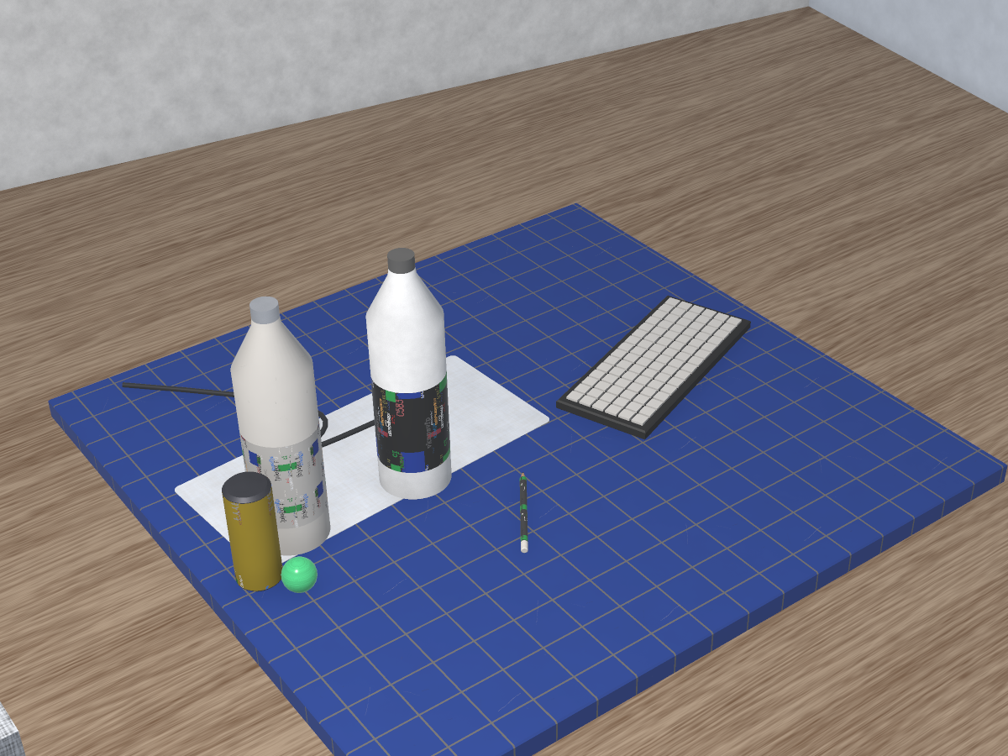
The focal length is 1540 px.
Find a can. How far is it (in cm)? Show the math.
Location: (253, 531)
Edges: (228, 534), (277, 528)
Apparent size = √((277 - 228)² + (534 - 528)²) = 49 px
True size ≈ 5.2 cm
Depth = focal length × true size / apparent size = 1540 × 5.2 / 49 = 163.4 cm
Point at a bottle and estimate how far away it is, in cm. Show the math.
Location: (282, 426)
Edges: (239, 430), (318, 421)
Apparent size = √((318 - 239)² + (430 - 421)²) = 80 px
True size ≈ 8.5 cm
Depth = focal length × true size / apparent size = 1540 × 8.5 / 80 = 163.6 cm
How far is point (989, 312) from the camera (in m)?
3.42
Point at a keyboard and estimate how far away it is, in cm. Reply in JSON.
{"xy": [653, 366], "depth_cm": 202.6}
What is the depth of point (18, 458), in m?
3.05
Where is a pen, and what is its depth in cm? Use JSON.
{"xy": [523, 514], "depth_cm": 179.7}
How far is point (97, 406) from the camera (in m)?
2.01
